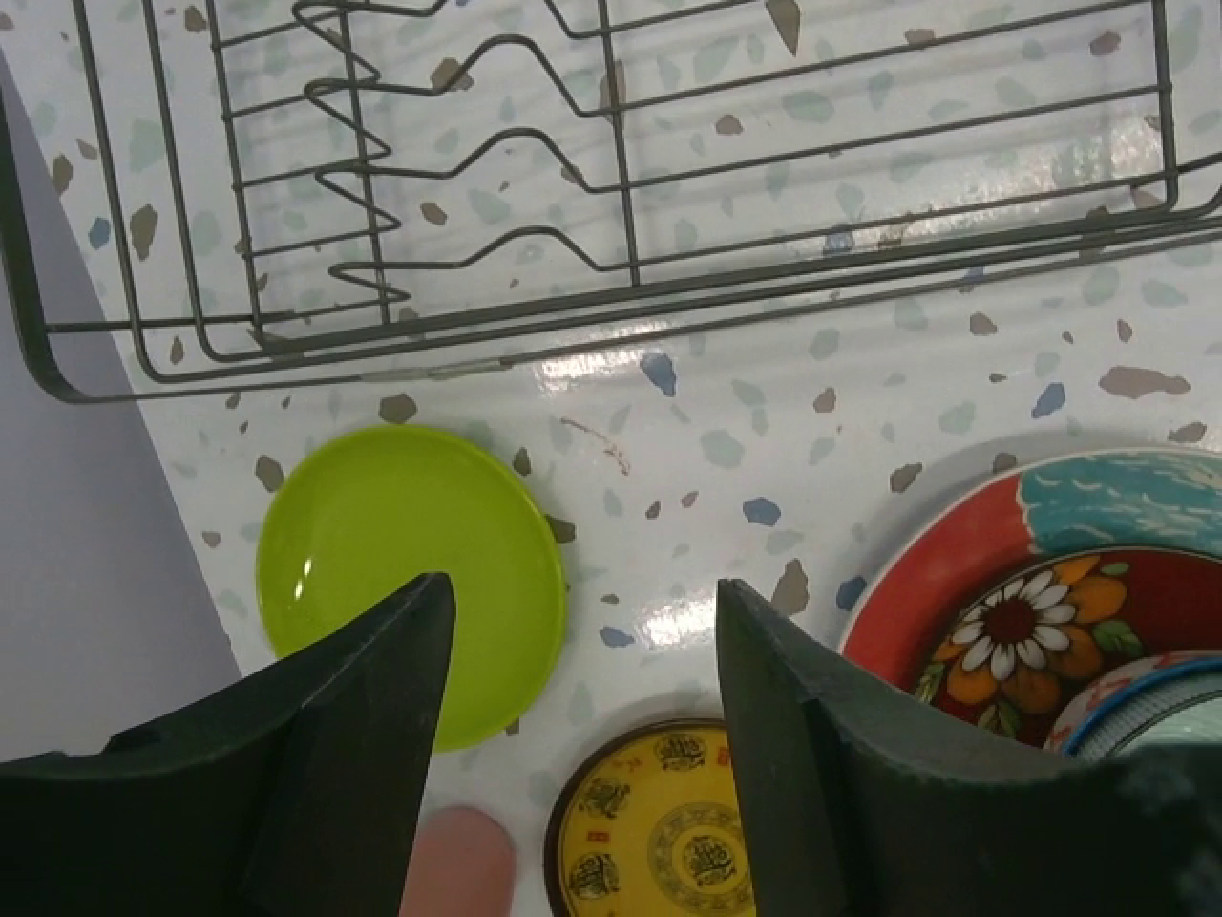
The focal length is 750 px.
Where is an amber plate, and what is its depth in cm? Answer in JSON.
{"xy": [659, 833], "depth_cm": 33.8}
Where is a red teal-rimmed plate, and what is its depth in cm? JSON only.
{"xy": [938, 574], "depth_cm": 28.7}
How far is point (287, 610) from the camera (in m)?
0.352
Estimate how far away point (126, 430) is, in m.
0.375
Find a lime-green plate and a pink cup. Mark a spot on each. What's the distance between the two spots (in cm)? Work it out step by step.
Lime-green plate: at (392, 562), depth ≈ 34.6 cm
Pink cup: at (453, 860), depth ≈ 32.7 cm
Gap in the image plane ≈ 13.4 cm
Depth gap = 34.6 − 32.7 = 1.9 cm
Total distance = √(gap in the image plane² + depth gap²) = √(13.4² + 1.9²) = 13.5 cm
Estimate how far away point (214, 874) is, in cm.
6.1
